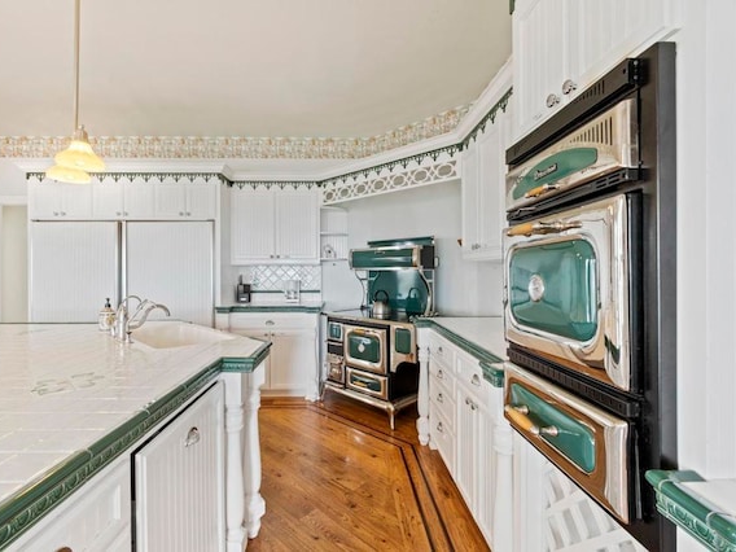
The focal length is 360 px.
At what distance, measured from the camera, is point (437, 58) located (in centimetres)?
228

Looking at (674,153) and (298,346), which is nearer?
(674,153)

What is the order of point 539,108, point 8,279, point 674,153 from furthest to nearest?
point 8,279 → point 539,108 → point 674,153

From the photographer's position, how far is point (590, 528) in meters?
0.97

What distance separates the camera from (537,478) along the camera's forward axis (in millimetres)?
1167

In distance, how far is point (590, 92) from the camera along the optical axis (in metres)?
0.82

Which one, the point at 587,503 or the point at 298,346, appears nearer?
the point at 587,503

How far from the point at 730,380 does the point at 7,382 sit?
1.75m

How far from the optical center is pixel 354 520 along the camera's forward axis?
1.78 meters

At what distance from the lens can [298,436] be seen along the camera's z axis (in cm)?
266

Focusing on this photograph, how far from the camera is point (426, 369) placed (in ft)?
8.59

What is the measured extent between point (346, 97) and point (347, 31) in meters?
0.72

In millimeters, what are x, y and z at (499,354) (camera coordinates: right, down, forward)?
(532, 320, 1480)

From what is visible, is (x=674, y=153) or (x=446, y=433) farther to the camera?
(x=446, y=433)

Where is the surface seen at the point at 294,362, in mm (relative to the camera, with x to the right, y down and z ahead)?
(-728, 849, 3486)

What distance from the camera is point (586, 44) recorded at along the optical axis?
883 millimetres

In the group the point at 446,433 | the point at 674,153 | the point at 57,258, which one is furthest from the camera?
the point at 57,258

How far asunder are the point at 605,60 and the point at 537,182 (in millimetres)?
293

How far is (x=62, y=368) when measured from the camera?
122cm

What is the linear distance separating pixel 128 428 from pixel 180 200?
10.4 ft

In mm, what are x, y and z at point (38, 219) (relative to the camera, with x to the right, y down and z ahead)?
(-3228, -550, 3357)

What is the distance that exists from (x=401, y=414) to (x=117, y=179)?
3512 mm

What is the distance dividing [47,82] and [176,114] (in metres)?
0.84
